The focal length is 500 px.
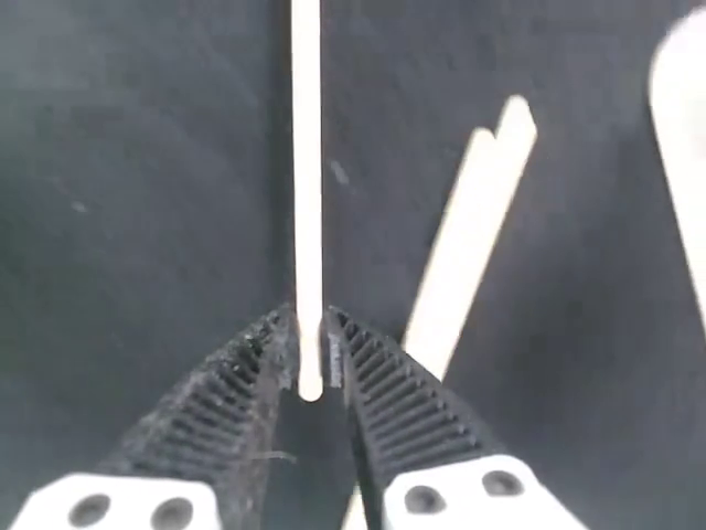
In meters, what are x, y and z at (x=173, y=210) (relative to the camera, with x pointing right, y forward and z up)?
(-0.043, 0.126, 0.012)

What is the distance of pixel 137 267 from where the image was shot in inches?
5.05

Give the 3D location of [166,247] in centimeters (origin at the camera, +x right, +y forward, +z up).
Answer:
(-4.6, 12.8, 0.2)

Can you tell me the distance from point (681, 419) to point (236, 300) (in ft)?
0.456

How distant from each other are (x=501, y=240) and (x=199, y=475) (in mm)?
95

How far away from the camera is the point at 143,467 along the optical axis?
0.081 m

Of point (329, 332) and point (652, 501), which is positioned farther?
point (652, 501)

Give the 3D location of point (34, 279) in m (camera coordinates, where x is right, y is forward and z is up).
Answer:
(-0.078, 0.126, -0.006)

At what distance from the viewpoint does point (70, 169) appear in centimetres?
12.1

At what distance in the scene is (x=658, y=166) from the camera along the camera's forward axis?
13.6 cm

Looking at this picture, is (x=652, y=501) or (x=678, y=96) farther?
(x=652, y=501)

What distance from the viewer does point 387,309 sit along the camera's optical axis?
13.7cm

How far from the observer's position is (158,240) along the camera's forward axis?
127mm

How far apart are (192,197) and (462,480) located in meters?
0.089

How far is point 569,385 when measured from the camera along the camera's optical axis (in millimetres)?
148

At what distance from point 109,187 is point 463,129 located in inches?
3.53

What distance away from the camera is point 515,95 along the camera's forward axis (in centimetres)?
12.8

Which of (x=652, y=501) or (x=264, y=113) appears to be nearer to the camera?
(x=264, y=113)

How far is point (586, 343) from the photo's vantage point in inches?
5.72

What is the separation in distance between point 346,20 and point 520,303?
0.286 ft

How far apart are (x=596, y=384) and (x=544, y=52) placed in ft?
0.311
